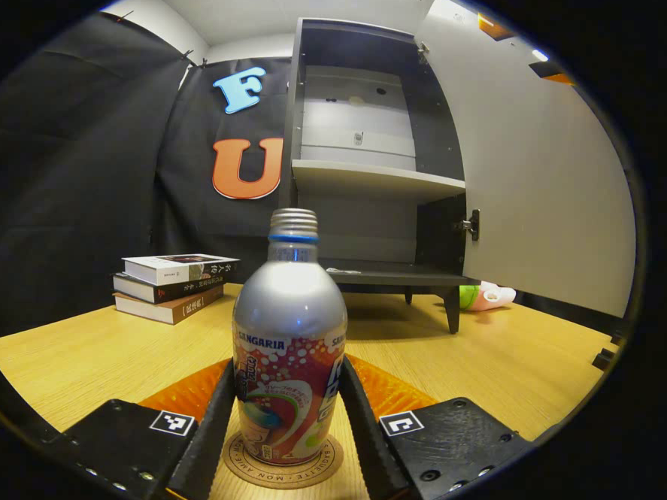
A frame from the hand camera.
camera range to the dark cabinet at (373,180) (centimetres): 40.9
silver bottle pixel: (288,337)
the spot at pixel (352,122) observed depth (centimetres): 61.0
